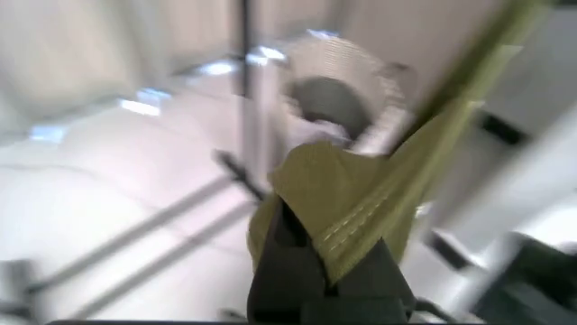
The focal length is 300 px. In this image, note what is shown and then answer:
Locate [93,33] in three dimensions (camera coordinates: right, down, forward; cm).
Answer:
(-73.3, -49.6, 108.9)

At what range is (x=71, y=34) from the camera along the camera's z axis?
104.6 cm

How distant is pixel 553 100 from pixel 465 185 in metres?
0.487

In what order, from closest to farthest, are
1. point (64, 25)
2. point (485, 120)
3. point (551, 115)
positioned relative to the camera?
point (64, 25), point (551, 115), point (485, 120)

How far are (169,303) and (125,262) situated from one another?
20.0cm

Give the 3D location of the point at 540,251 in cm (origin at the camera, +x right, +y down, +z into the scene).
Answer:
(42.7, 14.6, 48.7)

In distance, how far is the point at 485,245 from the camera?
0.847 m

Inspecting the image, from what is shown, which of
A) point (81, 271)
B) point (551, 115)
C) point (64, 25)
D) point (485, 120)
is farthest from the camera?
point (485, 120)

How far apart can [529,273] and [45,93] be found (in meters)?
1.551

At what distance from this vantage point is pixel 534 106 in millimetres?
1235

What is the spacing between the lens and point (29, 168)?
107.2 cm

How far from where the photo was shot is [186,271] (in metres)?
0.900

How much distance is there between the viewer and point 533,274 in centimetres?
46.4

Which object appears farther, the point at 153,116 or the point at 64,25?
the point at 153,116

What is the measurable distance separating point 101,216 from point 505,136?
176.1 cm

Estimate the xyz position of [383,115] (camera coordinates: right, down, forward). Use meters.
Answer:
(0.290, -0.149, 0.871)

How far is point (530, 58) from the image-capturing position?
3.778ft

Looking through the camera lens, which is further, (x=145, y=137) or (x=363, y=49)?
(x=363, y=49)

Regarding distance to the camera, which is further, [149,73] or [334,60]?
[149,73]

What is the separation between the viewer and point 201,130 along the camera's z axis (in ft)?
4.183

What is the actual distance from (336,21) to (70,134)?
1.576 m

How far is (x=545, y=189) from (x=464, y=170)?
0.629 m

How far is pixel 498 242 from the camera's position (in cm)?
81.2
